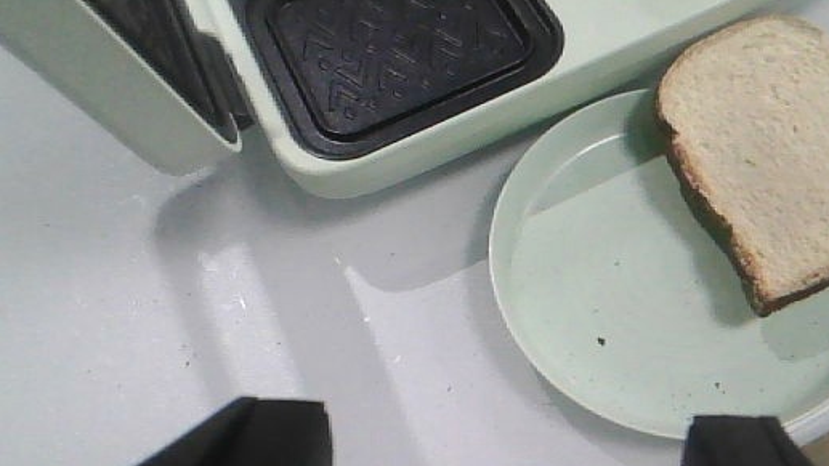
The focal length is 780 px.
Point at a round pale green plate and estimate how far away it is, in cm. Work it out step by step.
Location: (624, 301)
Opposite edges: (511, 175), (826, 398)
Size in pixels = sqrt((826 - 511)^2 + (398 - 175)^2) = 386 px
Real size: about 17.7 cm
Distance from the camera = focal length * real size / size in pixels = 780 * 17.7 / 386 = 35.8 cm
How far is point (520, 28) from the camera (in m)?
0.38
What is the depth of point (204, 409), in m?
0.37
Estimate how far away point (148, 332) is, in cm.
38.5
